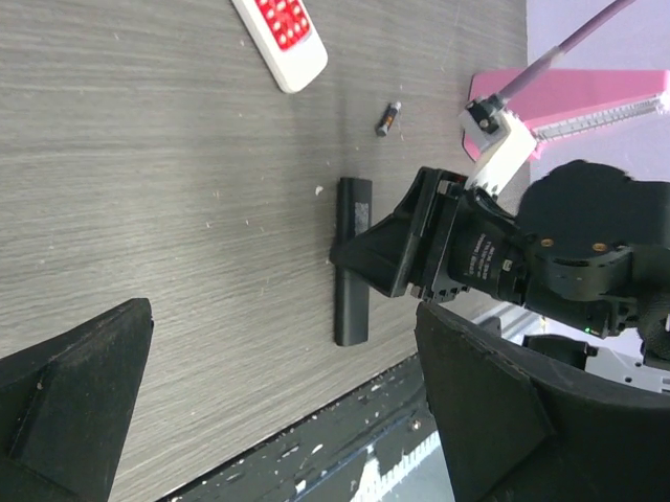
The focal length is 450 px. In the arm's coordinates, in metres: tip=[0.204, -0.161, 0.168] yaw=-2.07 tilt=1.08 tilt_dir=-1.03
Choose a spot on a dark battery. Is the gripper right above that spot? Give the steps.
Dark battery: at (393, 109)
Spot straight below the gripper: (98, 281)
Offset right in the picture ≈ 0.287 m
Offset up in the picture ≈ 0.159 m
Picture right, in the arm's axes = (cos(yaw), sin(yaw)) = (cos(-2.07), sin(-2.07)) = (-0.479, -0.878)
Picture up, in the arm's axes = (-sin(yaw), cos(yaw)) = (0.878, -0.479)
Move = offset right × picture right + offset up × picture up = 0.287 × (-0.479, -0.878) + 0.159 × (0.878, -0.479) = (0.002, -0.328) m
Target = tip + move = (0.204, -0.161) + (0.002, -0.328) = (0.206, -0.489) m
Length of the move = √(0.002² + (-0.328)²) = 0.328 m
Lined up (within 0.02 m)? 0.328 ≥ 0.02, so no
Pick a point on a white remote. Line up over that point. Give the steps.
White remote: at (285, 25)
Spot straight below the gripper: (98, 281)
Offset right in the picture ≈ 0.129 m
Offset up in the picture ≈ 0.185 m
Picture right, in the arm's axes = (cos(yaw), sin(yaw)) = (cos(-2.07), sin(-2.07)) = (-0.479, -0.878)
Picture up, in the arm's axes = (-sin(yaw), cos(yaw)) = (0.878, -0.479)
Move = offset right × picture right + offset up × picture up = 0.129 × (-0.479, -0.878) + 0.185 × (0.878, -0.479) = (0.101, -0.202) m
Target = tip + move = (0.204, -0.161) + (0.101, -0.202) = (0.305, -0.363) m
Length of the move = √(0.101² + (-0.202)²) = 0.226 m
Lined up before the move (within 0.02 m)? 0.226 ≥ 0.02, so no
